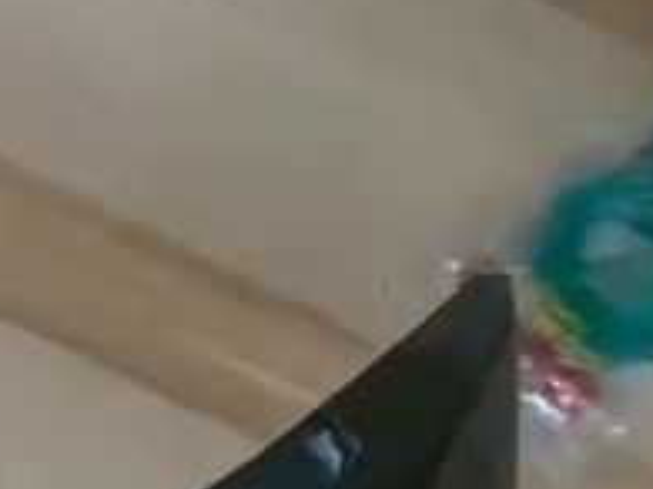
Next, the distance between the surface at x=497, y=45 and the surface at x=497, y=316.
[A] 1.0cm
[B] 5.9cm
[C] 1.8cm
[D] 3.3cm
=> B
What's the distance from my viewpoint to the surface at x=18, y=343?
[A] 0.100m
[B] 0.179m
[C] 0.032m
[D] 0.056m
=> B
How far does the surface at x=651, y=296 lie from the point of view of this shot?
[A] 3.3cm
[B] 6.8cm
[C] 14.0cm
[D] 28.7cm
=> C
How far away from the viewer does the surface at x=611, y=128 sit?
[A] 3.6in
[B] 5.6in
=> B
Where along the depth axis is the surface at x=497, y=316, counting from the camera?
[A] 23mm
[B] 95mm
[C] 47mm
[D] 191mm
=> B
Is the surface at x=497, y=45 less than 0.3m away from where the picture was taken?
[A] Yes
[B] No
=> A
